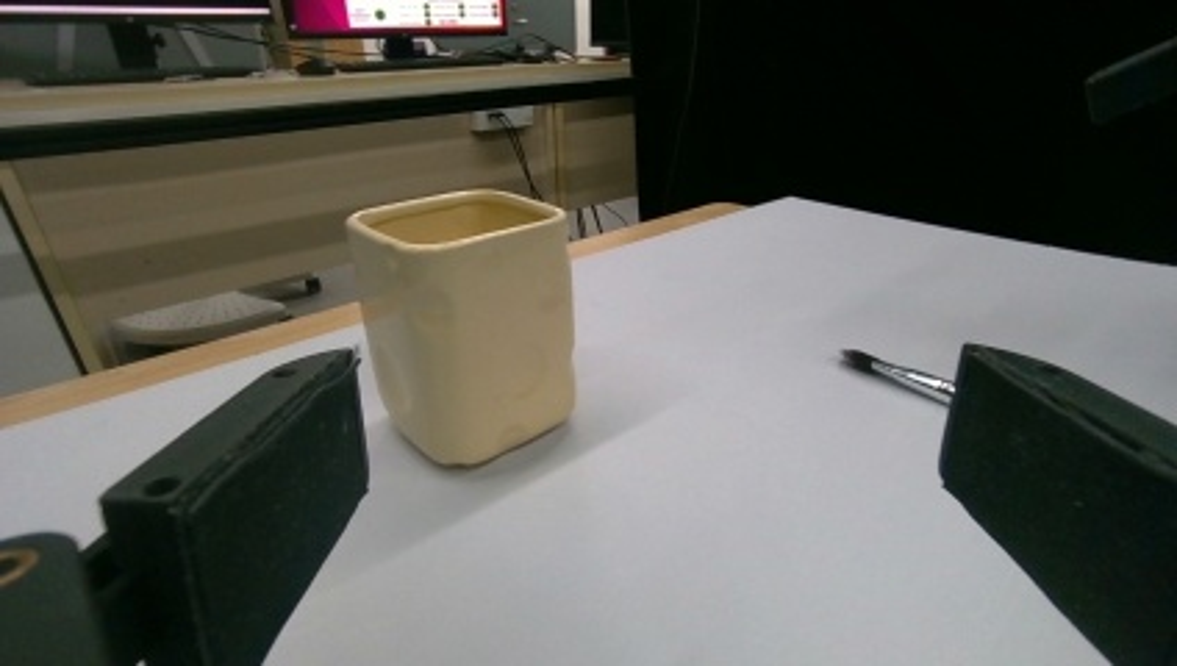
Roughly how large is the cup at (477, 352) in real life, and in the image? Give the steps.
Physical span: about 13.4 cm
Edges: (451, 192), (495, 457)
Apparent span = sqrt((495 - 451)^2 + (457 - 192)^2) = 269 px
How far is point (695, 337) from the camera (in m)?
0.401
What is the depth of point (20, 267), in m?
1.071
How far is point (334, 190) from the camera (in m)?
1.392
